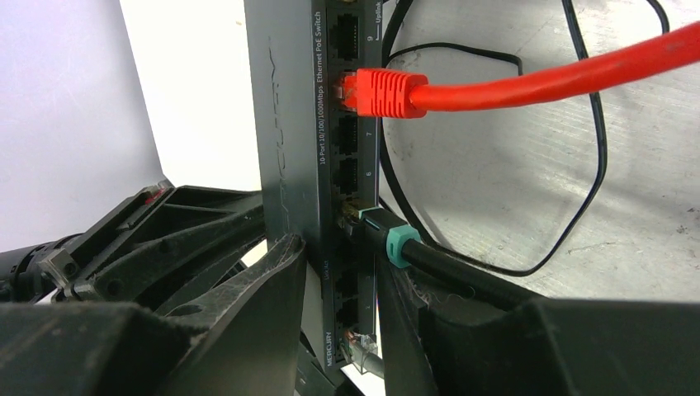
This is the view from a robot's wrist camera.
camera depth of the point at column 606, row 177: 15.3 cm.
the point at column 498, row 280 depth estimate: 8.3 cm.
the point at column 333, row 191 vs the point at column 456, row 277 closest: The point at column 456, row 277.
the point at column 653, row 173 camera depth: 14.0 cm.
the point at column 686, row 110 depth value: 12.7 cm.
